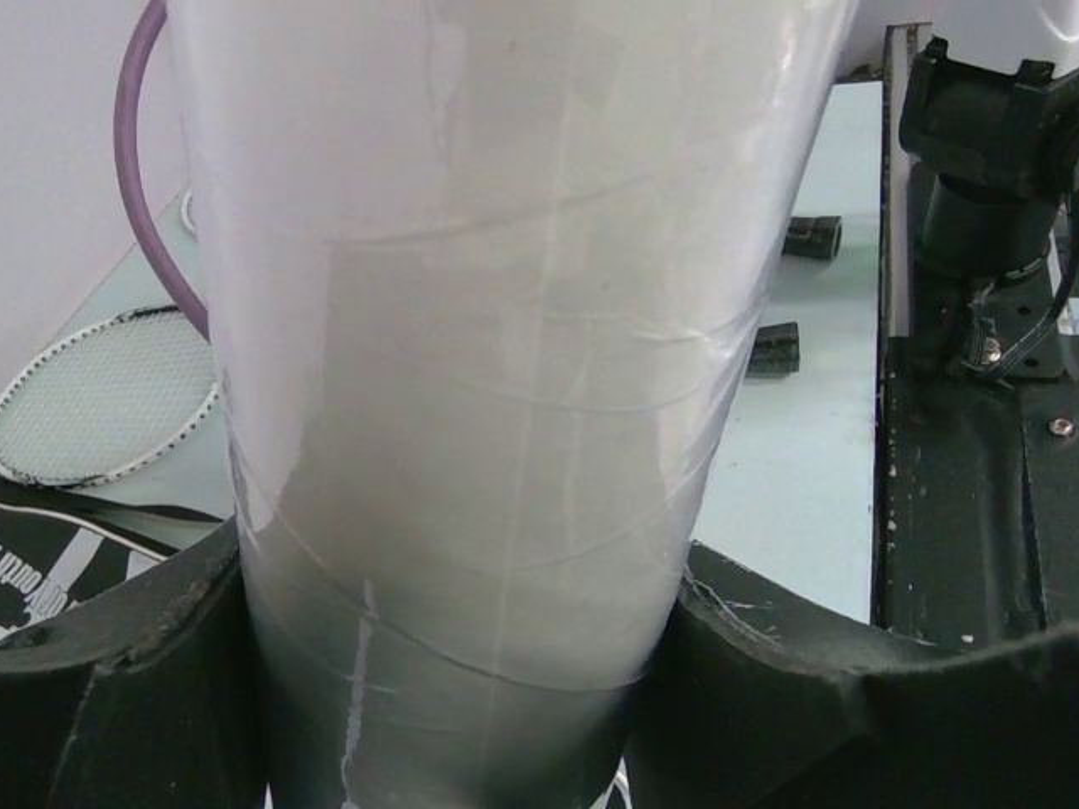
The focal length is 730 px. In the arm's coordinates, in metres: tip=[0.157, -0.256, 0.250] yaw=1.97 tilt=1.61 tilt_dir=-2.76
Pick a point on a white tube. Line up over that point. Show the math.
White tube: at (499, 169)
Going straight down, the gripper lands at: (608, 787)
Error right in the image ≈ 0.030 m (measured in the arm's xy plane; from this camera angle, the point appears left of the landing spot)
Error up in the image ≈ -0.039 m (measured in the arm's xy plane; from this camera angle, the point appears above the landing spot)
Image right, in the arm's axes = (cos(yaw), sin(yaw)) = (cos(1.97), sin(1.97)) = (-0.389, 0.921)
Image up, in the arm's axes = (-sin(yaw), cos(yaw)) = (-0.921, -0.389)
Move = error right × image right + error up × image up = 0.030 × (-0.389, 0.921) + (-0.039) × (-0.921, -0.389) = (0.024, 0.043) m
Target = tip + move = (0.157, -0.256) + (0.024, 0.043) = (0.181, -0.213) m
Distance to move = √(0.024² + 0.043²) = 0.049 m
Already lined up (within 0.02 m)? 0.049 ≥ 0.02, so no
